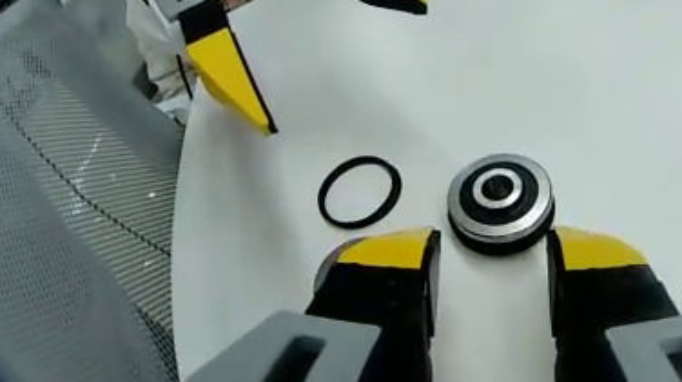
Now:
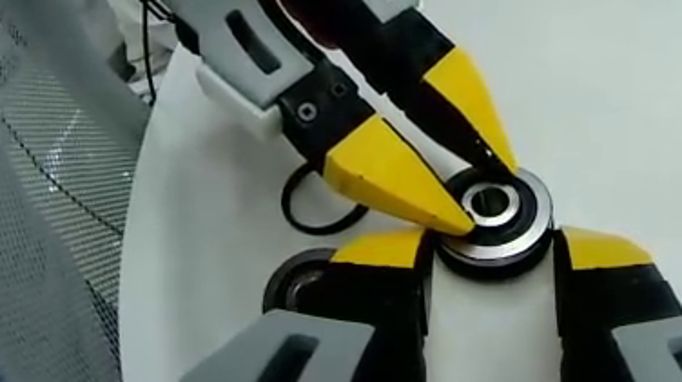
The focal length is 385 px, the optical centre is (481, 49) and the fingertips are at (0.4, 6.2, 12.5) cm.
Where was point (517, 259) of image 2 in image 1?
[522, 235]
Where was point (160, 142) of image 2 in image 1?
[199, 154]
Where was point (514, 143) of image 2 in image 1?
[517, 134]
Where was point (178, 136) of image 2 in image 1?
[216, 147]
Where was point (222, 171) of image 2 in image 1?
[262, 177]
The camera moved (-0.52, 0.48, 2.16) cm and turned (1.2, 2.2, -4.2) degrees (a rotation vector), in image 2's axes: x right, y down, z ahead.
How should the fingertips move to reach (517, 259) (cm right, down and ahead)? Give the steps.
Match in image 1: (522, 235)
Lens distortion: too large to triangulate
Depth by eye ≈ 10.7 cm
Right of the camera ≈ 1.1 cm
Down from the camera ≈ 6.6 cm
Offset = (right, down, depth) − fingertips = (1.1, 6.6, 10.7) − (0.4, 6.2, 12.5) = (0.7, 0.4, -1.8) cm
If I closed now, would that point be between the fingertips? yes
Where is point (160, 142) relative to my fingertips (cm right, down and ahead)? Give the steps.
Match in image 1: (199, 154)
Lens distortion: too large to triangulate
Depth by eye ≈ 18.2 cm
Right of the camera ≈ -21.2 cm
Down from the camera ≈ 6.1 cm
Offset = (right, down, depth) − fingertips = (-21.2, 6.1, 18.2) − (0.4, 6.2, 12.5) = (-21.6, -0.1, 5.7) cm
If I closed now, would that point be between the fingertips? no
